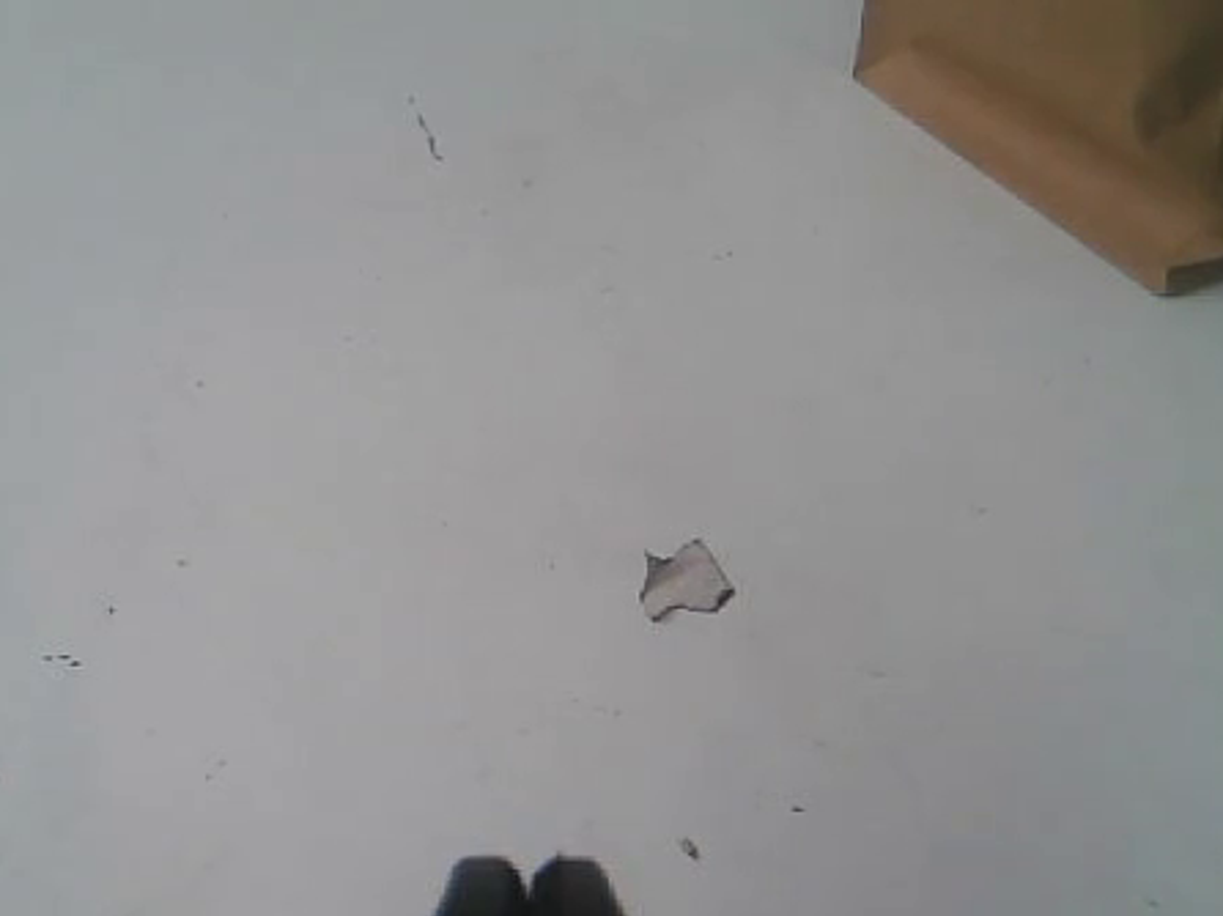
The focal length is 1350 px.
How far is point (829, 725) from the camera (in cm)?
27.5
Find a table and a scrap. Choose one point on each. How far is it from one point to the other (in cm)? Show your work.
Table: at (187, 412), depth ≈ 35.9 cm
Scrap: at (684, 577), depth ≈ 30.6 cm
Difference in the image plane ≈ 13.3 cm
Depth difference = 35.9 - 30.6 = 5.3 cm
Straight-line distance = √(difference in the image plane² + depth difference²) = √(13.3² + 5.3²) = 14.3 cm
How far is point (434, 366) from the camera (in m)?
0.365
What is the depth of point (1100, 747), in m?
0.266
